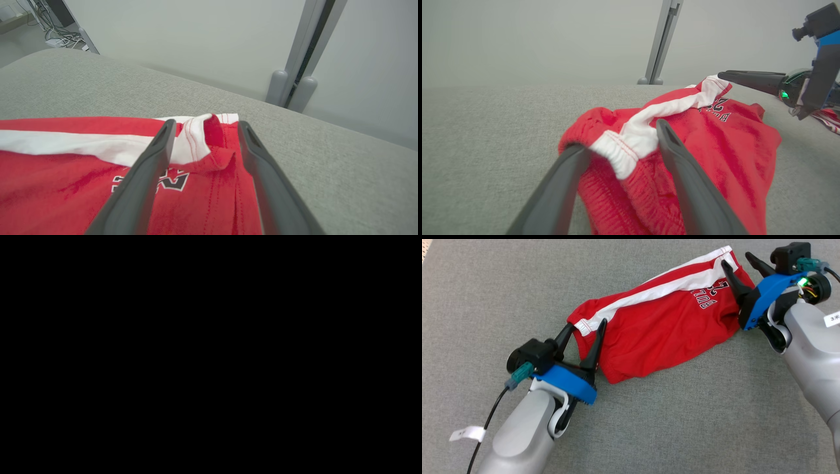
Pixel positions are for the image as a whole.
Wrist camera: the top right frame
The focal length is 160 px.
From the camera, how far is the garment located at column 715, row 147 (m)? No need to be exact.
0.19

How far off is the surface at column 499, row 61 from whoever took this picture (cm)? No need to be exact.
48

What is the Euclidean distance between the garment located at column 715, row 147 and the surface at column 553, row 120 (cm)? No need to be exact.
20

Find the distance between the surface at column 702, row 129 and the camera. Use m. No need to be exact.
0.19

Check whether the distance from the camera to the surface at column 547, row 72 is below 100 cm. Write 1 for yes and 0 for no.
1

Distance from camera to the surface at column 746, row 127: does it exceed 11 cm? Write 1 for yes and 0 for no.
1

